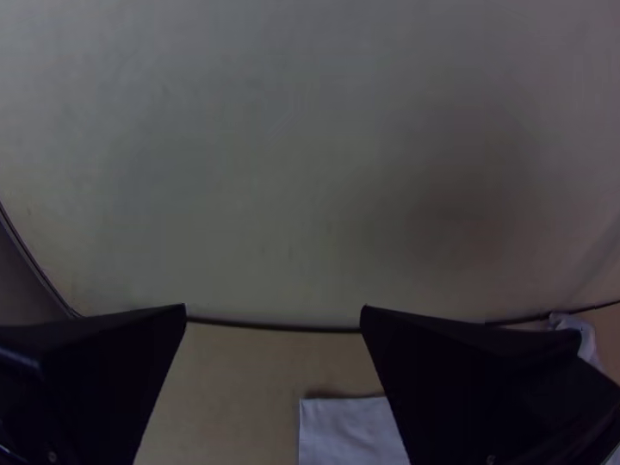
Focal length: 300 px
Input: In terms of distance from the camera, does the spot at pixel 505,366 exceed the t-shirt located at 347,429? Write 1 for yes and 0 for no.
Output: 0
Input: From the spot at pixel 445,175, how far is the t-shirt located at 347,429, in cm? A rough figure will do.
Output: 30
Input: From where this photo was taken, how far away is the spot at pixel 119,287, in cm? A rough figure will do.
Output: 37
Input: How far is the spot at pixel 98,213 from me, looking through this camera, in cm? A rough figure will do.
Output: 28
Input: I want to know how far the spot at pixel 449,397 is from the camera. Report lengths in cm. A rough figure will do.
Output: 6
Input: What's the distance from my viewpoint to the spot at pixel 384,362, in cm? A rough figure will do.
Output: 9
